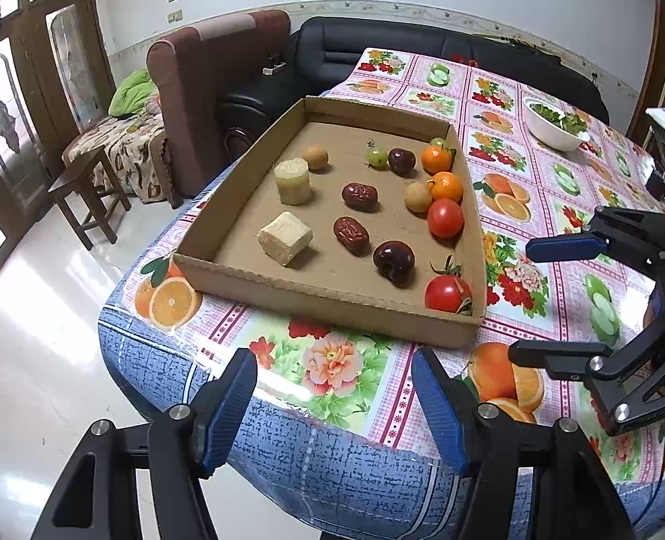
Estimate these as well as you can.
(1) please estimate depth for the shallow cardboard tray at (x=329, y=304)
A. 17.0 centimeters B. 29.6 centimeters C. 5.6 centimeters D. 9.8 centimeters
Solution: A
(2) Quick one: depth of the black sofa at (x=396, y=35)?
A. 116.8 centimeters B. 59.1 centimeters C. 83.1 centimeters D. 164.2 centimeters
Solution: A
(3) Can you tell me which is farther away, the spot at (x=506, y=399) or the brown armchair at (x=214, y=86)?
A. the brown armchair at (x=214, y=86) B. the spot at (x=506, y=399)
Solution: A
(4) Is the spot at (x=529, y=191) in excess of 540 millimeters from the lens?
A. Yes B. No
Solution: B
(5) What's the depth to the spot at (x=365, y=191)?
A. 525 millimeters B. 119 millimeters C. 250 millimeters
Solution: C
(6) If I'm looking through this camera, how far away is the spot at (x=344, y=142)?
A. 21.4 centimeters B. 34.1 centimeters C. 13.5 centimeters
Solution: B
